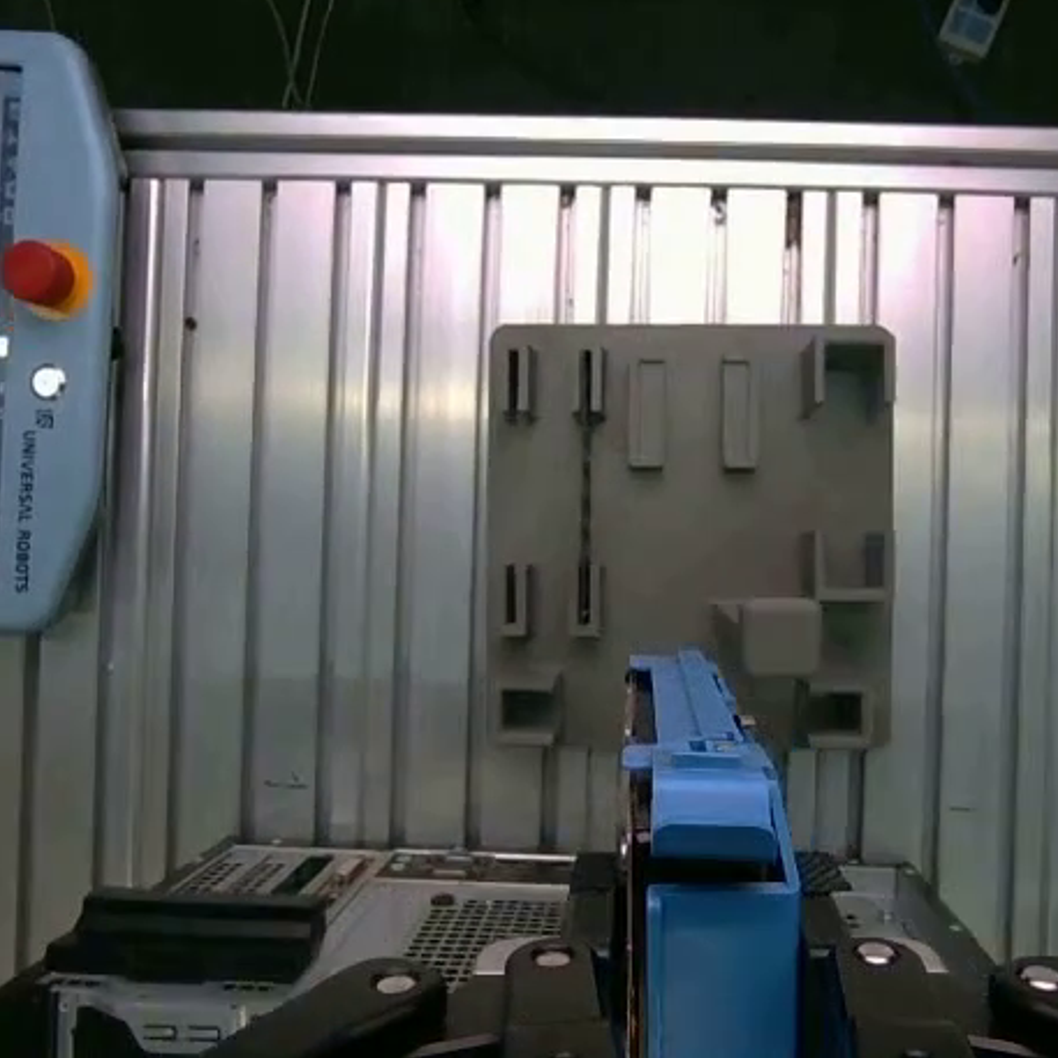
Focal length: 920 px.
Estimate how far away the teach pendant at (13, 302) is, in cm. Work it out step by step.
True size ≈ 29.6 cm
Edge pixels: (13, 33), (13, 630)
Size in pixels = 630 - 33 = 597 px
Distance from the camera = focal length * true size / size in pixels = 920 * 29.6 / 597 = 45.6 cm
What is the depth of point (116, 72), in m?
1.363
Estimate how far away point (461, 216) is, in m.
0.486
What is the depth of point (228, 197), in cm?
48.8
